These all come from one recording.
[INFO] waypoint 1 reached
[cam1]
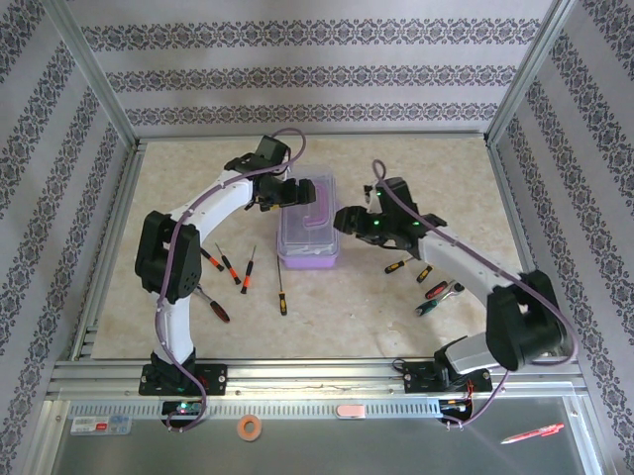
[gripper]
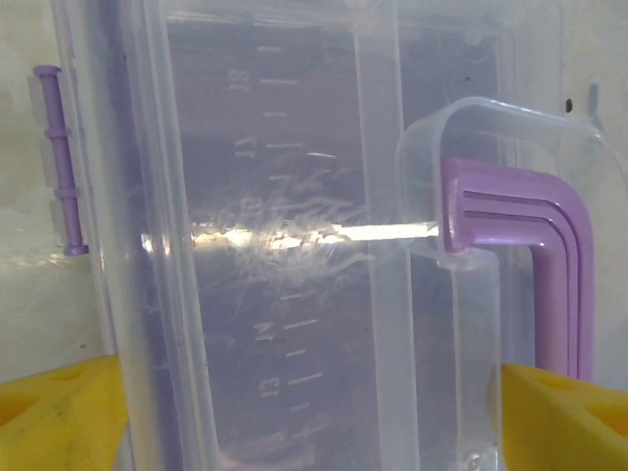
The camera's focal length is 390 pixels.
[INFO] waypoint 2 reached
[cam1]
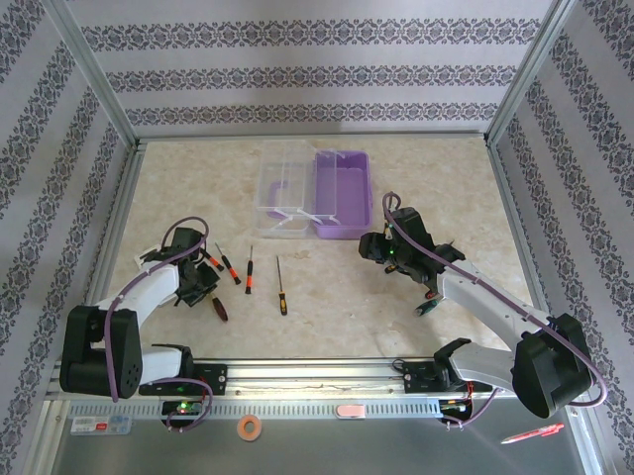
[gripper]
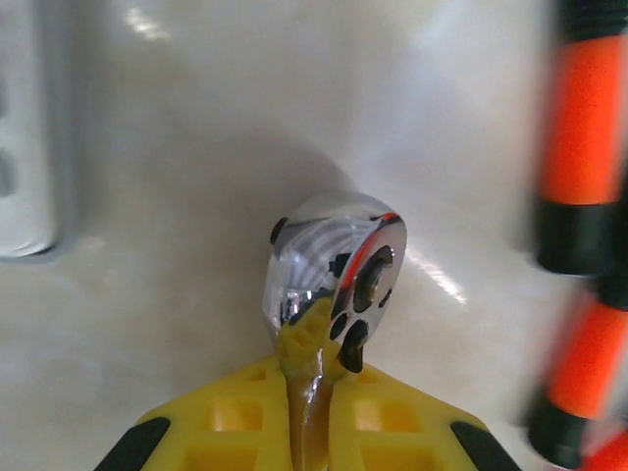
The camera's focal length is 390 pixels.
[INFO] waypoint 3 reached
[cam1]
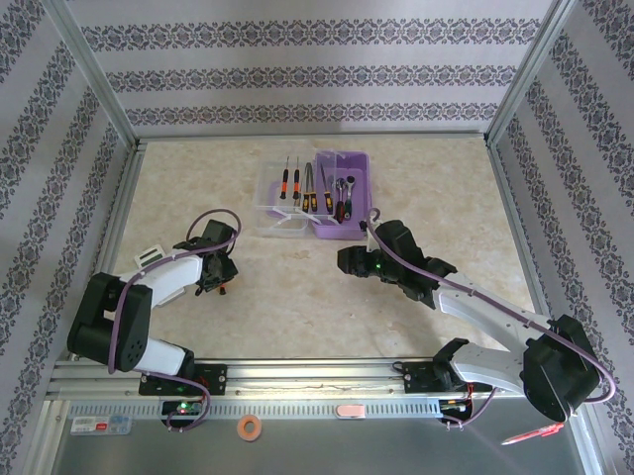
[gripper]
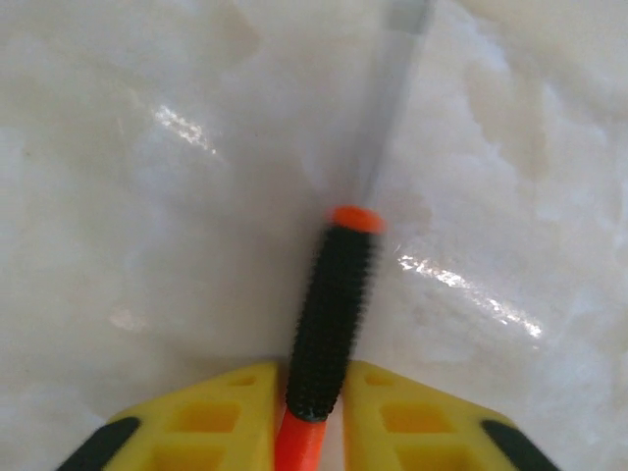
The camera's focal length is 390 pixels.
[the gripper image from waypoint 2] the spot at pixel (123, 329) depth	8.7 centimetres.
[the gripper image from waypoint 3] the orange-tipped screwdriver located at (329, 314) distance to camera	7.6 centimetres.
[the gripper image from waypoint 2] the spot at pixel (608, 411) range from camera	12.5 centimetres.
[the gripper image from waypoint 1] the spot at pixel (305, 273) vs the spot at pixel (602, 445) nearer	The spot at pixel (602, 445).
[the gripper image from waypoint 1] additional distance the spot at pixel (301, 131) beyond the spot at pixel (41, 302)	3.6 centimetres.
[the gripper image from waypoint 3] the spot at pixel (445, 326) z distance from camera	9.3 centimetres.
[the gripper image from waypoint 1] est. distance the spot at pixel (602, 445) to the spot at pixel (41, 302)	18.6 centimetres.
